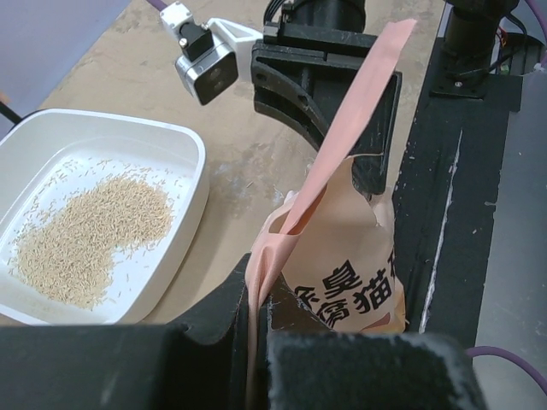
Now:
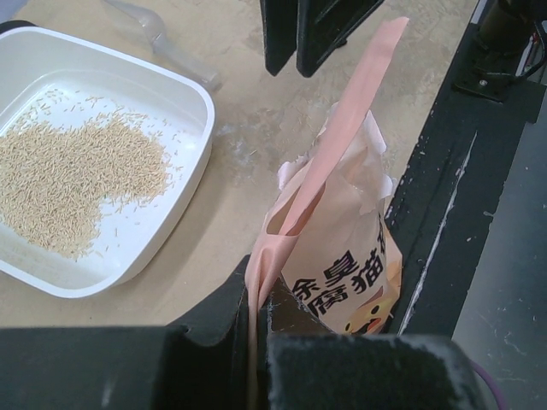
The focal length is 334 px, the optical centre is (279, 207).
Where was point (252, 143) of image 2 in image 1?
[248, 176]
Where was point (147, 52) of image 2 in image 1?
[148, 115]
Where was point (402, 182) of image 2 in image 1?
[396, 188]
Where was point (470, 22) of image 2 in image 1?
[437, 37]
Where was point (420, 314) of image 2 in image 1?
[437, 316]
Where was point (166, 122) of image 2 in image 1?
[168, 171]
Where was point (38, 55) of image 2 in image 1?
[55, 132]
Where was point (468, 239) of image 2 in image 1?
[474, 231]
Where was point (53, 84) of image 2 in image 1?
[69, 156]
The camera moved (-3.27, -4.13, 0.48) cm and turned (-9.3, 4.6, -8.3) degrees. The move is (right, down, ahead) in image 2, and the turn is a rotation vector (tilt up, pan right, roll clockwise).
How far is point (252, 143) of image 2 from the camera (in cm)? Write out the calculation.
Same point in image 1: (248, 176)
Lens distortion: small
With the camera's turn undone = (248, 176) rotated by (9.3, -4.6, 8.3) degrees = (228, 113)
Shift in y = 113 − 143 = -30 px
Pixels from centre = 113 − 207 = -94 px
Depth = (focal length × move down − pixels from centre × move ahead) ÷ shift = (334 × (-4.13) − (-94) × 0.48) ÷ (-30) = (-1379.42 − (-45.12)) ÷ (-30) = -1334.3 ÷ (-30) = 44.5 cm
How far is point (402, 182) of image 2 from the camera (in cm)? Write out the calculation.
Same point in image 1: (396, 188)
Lens distortion: small
With the camera's turn undone = (396, 188) rotated by (9.3, -4.6, 8.3) degrees = (374, 149)
Shift in y = 149 − 182 = -33 px
Pixels from centre = 149 − 207 = -58 px
Depth = (focal length × move down − pixels from centre × move ahead) ÷ shift = (334 × (-4.13) − (-58) × 0.48) ÷ (-33) = (-1379.42 − (-27.84)) ÷ (-33) = -1351.58 ÷ (-33) = 41.0 cm
